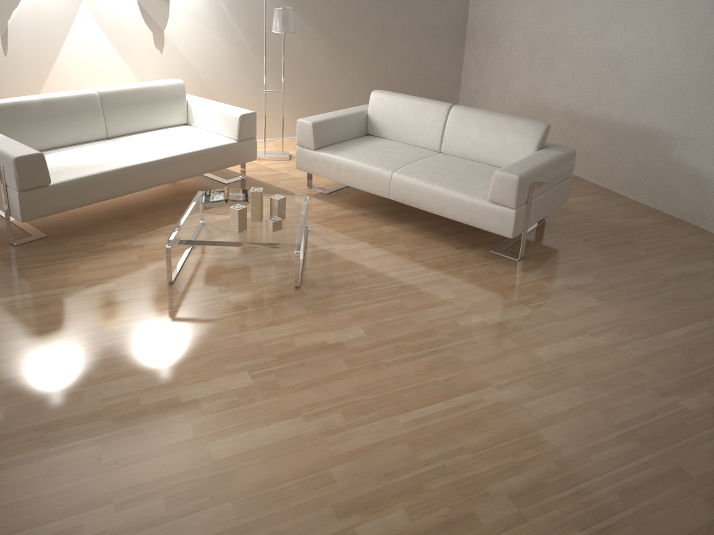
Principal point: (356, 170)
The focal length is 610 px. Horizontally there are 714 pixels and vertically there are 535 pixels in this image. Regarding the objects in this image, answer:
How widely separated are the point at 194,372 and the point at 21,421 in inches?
25.2

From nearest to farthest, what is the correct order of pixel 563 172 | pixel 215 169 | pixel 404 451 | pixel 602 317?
pixel 404 451
pixel 602 317
pixel 563 172
pixel 215 169

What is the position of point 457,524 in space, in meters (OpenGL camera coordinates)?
(0.32, -1.12, -1.92)

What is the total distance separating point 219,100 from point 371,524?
14.3ft

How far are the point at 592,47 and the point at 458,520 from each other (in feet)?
13.7

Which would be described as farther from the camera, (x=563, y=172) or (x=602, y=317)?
(x=563, y=172)

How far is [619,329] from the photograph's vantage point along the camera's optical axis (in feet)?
10.0

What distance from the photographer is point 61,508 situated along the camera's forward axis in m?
1.91

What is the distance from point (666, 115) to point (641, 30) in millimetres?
692

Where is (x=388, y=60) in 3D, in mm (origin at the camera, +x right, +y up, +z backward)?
(321, 1128, -6318)

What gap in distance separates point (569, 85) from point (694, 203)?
1.50m

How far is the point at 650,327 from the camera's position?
309cm

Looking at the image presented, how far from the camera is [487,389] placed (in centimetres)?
256

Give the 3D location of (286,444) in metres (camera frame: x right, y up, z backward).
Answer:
(-0.26, -0.99, -2.21)

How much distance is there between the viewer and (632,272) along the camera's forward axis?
366 centimetres

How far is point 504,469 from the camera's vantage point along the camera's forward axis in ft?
7.04

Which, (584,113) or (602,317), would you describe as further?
(584,113)

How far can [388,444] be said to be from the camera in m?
2.23

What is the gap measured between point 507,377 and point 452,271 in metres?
0.97

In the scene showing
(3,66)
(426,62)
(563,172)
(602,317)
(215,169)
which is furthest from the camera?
(426,62)

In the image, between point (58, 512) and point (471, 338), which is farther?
point (471, 338)

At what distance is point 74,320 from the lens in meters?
2.88

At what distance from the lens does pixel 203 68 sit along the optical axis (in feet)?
18.1
